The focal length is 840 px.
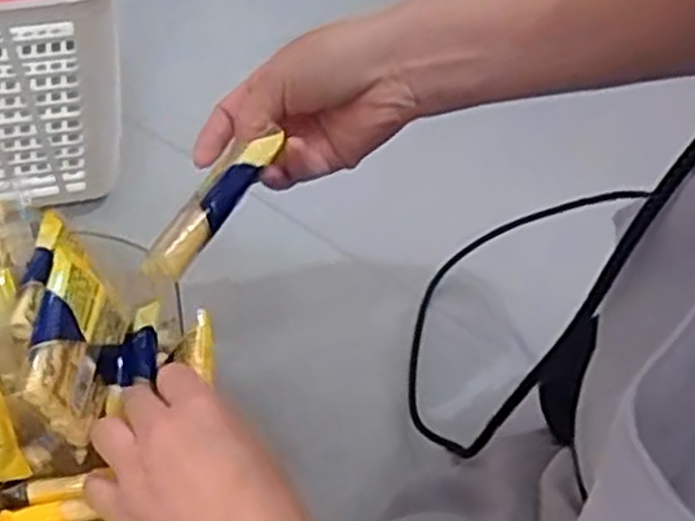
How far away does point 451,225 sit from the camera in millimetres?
689

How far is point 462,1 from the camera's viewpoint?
1.478 ft

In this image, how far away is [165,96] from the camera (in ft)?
3.010

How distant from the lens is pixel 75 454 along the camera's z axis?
17.04 inches

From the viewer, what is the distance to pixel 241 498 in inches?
13.17

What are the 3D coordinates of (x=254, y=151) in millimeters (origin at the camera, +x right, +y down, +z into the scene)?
(-51, -56, 444)

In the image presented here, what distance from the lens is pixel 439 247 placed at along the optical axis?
691 mm

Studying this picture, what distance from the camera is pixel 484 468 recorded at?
0.458m

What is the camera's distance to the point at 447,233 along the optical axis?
2.262 feet

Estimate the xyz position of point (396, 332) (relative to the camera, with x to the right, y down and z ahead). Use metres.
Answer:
(0.035, 0.058, 0.663)

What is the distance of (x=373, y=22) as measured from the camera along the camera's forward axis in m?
0.457

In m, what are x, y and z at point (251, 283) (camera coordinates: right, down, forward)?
(-0.081, 0.020, 0.686)
